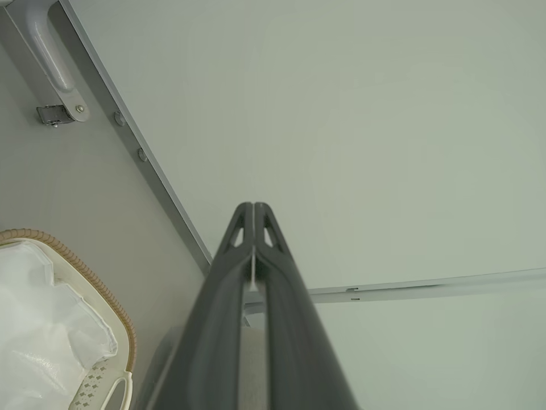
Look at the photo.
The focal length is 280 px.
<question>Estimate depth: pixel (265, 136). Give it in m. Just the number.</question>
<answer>0.62</answer>
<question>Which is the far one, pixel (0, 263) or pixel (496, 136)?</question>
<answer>pixel (496, 136)</answer>
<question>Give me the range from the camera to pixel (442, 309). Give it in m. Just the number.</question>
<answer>0.91</answer>
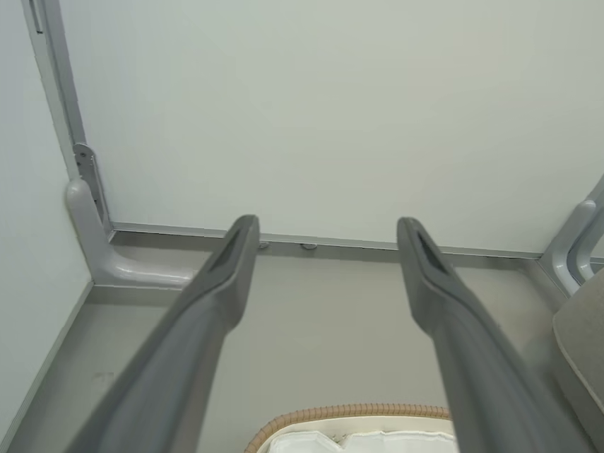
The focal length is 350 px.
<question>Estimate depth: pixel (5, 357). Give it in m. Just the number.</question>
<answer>0.37</answer>
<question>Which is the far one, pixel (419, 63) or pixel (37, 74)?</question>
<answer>pixel (419, 63)</answer>
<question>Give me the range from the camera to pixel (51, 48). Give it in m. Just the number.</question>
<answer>0.45</answer>
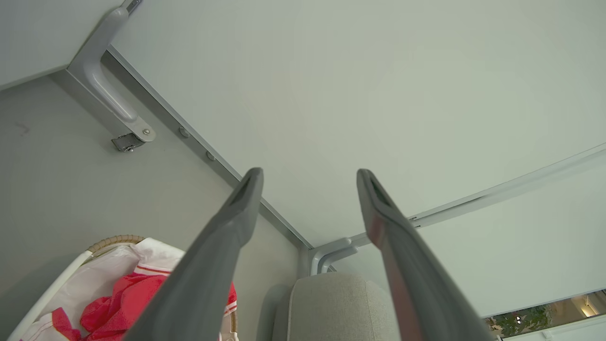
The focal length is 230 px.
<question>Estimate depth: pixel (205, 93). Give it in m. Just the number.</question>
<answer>0.60</answer>
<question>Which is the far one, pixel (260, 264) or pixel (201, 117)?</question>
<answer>pixel (260, 264)</answer>
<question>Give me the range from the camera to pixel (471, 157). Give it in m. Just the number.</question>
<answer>0.67</answer>
